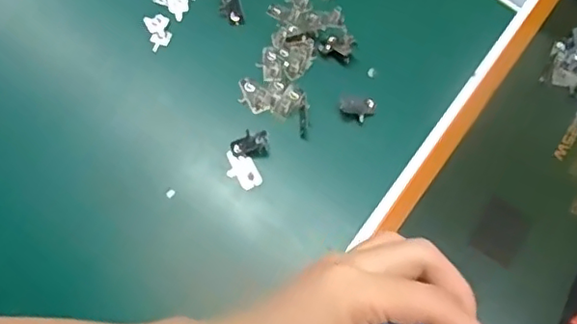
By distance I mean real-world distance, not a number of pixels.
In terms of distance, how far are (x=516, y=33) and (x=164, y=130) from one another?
272 mm

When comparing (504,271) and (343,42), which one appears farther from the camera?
(343,42)

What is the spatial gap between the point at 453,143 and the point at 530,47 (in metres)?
0.101

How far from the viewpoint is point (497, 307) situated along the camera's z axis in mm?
371

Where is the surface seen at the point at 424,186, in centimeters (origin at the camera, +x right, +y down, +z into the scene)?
(9.1, 1.6, 40.4)

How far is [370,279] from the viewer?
0.897 ft

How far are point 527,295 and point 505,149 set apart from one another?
98 mm

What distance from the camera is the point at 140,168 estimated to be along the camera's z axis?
400 millimetres

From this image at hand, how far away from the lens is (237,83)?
428mm

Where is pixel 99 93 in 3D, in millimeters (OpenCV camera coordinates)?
(-137, -50, 418)

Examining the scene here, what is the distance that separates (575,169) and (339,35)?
18.7 centimetres

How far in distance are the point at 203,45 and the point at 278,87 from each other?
68mm

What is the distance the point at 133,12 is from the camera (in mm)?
444

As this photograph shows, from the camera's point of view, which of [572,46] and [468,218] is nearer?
[468,218]

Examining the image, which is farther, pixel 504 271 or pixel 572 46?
pixel 572 46

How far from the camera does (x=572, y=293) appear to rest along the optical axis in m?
0.377

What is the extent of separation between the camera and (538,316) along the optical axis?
37.0 centimetres

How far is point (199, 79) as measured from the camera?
1.406 ft

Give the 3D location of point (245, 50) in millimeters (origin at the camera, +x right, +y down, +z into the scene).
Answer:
(-32, -84, 440)

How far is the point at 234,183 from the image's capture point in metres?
0.398

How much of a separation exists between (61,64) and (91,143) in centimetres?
6.8
